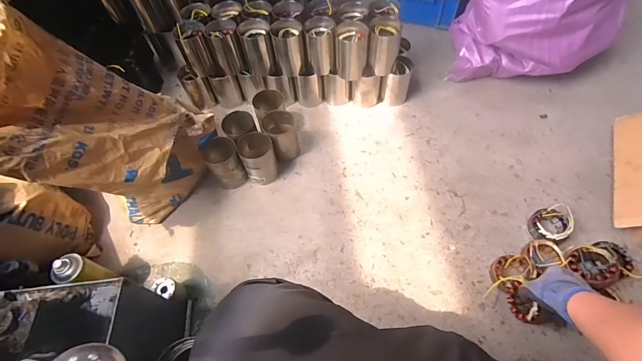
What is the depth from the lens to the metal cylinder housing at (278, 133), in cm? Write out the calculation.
Edges: (270, 111), (296, 158)
Real size across the line of sight ≈ 15.3 cm
Size in pixels = √((296 − 270)² + (158 − 111)²) = 54 px
Focal length ≈ 330 px
Distance = focal length × real size ÷ size in pixels = 330 × 15.3 ÷ 54 = 93.5 cm
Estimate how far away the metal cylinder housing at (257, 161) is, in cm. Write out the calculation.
Edges: (248, 132), (268, 184)
Real size across the line of sight ≈ 15.4 cm
Size in pixels = √((268 − 248)² + (184 − 132)²) = 56 px
Distance = focal length × real size ÷ size in pixels = 330 × 15.4 ÷ 56 = 90.8 cm
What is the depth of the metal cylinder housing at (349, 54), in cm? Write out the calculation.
Edges: (351, 20), (351, 81)
Real size across the line of sight ≈ 17.7 cm
Size in pixels = 81 − 20 = 61 px
Distance = focal length × real size ÷ size in pixels = 330 × 17.7 ÷ 61 = 95.8 cm
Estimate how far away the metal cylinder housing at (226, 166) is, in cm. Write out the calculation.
Edges: (213, 137), (233, 189)
Real size across the line of sight ≈ 15.6 cm
Size in pixels = √((233 − 213)² + (189 − 137)²) = 56 px
Distance = focal length × real size ÷ size in pixels = 330 × 15.6 ÷ 56 = 91.9 cm
